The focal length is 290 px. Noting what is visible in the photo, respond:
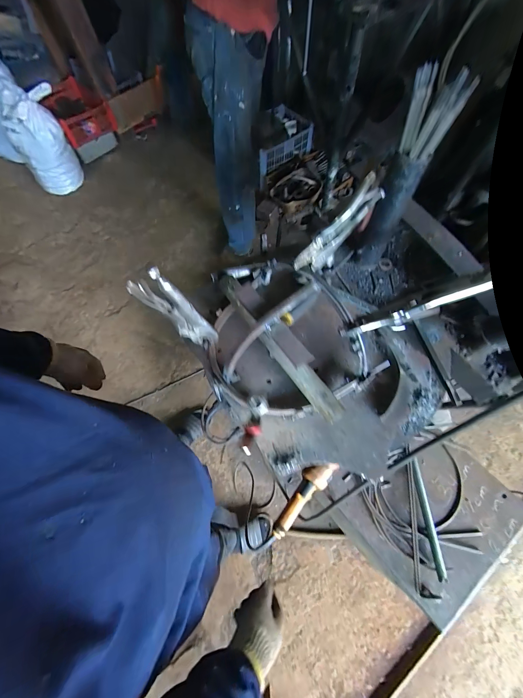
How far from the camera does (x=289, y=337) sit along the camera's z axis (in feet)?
1.236

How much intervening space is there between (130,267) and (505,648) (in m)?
2.113

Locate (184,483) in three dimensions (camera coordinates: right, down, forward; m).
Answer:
(-0.082, 0.143, 0.306)

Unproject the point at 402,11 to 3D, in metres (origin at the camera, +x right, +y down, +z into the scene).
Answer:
(0.505, -1.208, 1.029)

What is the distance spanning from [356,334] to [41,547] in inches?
14.04

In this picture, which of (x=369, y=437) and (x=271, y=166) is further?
(x=271, y=166)

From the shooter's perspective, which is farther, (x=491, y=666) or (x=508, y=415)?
(x=508, y=415)

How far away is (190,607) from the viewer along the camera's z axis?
1.155 feet

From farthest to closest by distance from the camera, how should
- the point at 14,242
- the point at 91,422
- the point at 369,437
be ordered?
the point at 14,242 → the point at 369,437 → the point at 91,422

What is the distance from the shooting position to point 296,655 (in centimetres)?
91.8

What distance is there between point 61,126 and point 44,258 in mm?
776

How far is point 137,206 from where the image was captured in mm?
1842

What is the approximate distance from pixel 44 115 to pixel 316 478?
221.2 cm

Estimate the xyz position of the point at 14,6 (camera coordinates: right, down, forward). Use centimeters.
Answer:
(-138.8, -192.7, 161.6)

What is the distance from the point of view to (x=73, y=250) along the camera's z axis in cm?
159.4

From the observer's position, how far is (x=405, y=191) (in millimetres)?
438

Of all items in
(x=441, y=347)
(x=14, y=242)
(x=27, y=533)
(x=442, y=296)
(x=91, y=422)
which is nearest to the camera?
(x=27, y=533)

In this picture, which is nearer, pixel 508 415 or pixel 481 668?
pixel 481 668

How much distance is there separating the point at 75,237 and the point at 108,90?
108.2 cm

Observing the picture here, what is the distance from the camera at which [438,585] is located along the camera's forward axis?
0.568m

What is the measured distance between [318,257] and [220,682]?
53.0cm

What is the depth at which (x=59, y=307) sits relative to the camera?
1530 millimetres

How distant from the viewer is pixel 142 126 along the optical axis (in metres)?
1.990
